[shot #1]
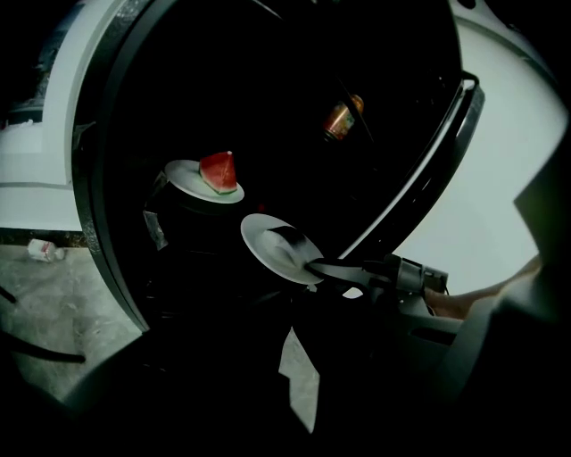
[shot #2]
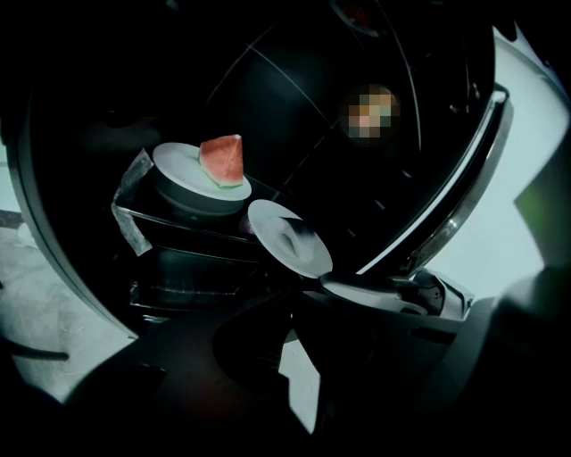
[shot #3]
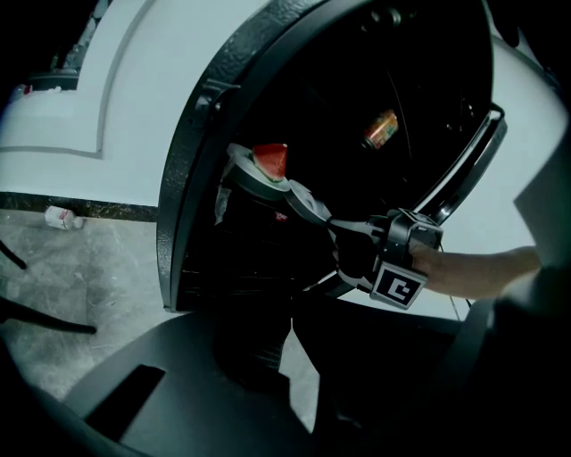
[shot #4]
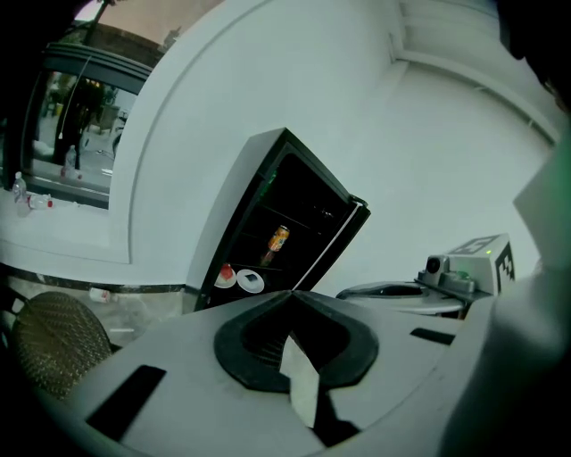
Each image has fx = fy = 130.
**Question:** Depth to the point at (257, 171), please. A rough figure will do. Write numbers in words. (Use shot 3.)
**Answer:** Nine inches

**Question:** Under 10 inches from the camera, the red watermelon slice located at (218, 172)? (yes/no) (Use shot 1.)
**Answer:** Yes

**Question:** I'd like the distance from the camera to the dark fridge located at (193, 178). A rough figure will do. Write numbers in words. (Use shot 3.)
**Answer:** Three inches

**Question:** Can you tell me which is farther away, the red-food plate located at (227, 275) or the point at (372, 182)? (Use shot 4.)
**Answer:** The point at (372, 182)

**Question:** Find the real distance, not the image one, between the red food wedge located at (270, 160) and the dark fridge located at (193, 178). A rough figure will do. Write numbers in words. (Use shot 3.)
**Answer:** Seven inches

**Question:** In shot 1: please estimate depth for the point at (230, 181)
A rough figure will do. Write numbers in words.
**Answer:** Eight inches

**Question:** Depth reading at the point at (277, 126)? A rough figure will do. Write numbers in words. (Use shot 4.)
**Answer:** Nineteen inches

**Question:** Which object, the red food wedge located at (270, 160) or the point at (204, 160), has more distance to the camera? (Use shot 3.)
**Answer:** The red food wedge located at (270, 160)

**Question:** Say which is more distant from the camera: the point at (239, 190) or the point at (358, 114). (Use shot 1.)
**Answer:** The point at (239, 190)

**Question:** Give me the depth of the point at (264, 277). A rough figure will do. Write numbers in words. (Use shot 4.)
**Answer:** Twenty-five inches

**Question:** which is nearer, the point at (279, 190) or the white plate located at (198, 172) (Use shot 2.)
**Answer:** The white plate located at (198, 172)

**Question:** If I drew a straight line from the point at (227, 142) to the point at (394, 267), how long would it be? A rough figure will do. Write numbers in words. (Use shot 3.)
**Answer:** Seven inches

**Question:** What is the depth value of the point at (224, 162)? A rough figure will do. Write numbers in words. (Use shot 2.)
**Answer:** Six inches

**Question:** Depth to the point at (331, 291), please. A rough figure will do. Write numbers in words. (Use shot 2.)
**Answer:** Five inches

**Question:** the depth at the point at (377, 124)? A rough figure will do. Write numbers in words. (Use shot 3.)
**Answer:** Nine inches

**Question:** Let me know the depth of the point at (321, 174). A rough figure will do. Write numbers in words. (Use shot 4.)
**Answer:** Twelve inches

